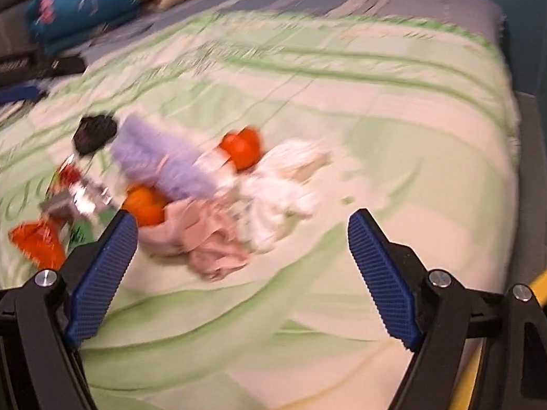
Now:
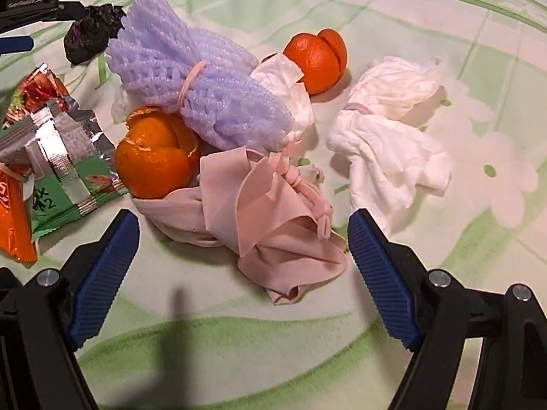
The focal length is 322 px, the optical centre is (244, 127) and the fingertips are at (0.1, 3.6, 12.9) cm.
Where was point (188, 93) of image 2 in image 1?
[159, 173]
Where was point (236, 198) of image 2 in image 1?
[183, 223]
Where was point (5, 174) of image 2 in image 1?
[48, 224]
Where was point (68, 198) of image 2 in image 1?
[94, 236]
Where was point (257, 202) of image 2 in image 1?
[195, 226]
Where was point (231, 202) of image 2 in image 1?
[181, 225]
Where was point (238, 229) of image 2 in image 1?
[184, 237]
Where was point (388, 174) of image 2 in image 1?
[269, 209]
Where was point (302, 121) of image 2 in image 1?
[227, 185]
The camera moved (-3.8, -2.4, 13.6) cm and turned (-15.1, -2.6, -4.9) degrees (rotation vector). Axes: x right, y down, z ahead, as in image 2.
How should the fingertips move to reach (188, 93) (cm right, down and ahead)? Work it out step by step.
Same point in image 1: (159, 173)
Lens distortion: too large to triangulate
Depth ≈ 17.1 cm
Right of the camera = (x − centre x) × depth / focal length = (188 − 244) × 17.1 / 322 = -3.0 cm
Down from the camera = (y − centre y) × depth / focal length = (93 − 127) × 17.1 / 322 = -1.8 cm
Offset = (right, down, depth) − fingertips = (-3.0, -1.8, 17.1) − (0.1, 3.6, 12.9) = (-3.1, -5.4, 4.2) cm
Between the fingers? no
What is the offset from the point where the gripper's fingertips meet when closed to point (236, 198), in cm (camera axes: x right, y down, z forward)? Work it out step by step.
Same point in image 1: (183, 223)
Lens distortion: small
With the camera's turn undone = (183, 223) rotated by (15.1, 2.6, 4.9) degrees = (196, 131)
Shift in y = 131 − 198 = -67 px
Pixels from centre = 131 − 127 = 4 px
Depth = (focal length × move down − pixels from centre × move ahead) / shift = (322 × (-2.4) − 4 × 13.6) / (-67) = (-772.8 − 54.4) / (-67) = -827.2 / (-67) = 12.3 cm
Right of the camera = (x − centre x) × depth / focal length = (236 − 244) × 12.3 / 322 = -0.3 cm
Down from the camera = (y − centre y) × depth / focal length = (198 − 127) × 12.3 / 322 = 2.7 cm
Offset = (right, down, depth) − fingertips = (-0.3, 2.7, 12.3) − (0.1, 3.6, 12.9) = (-0.4, -0.9, -0.6) cm
Between the fingers? yes
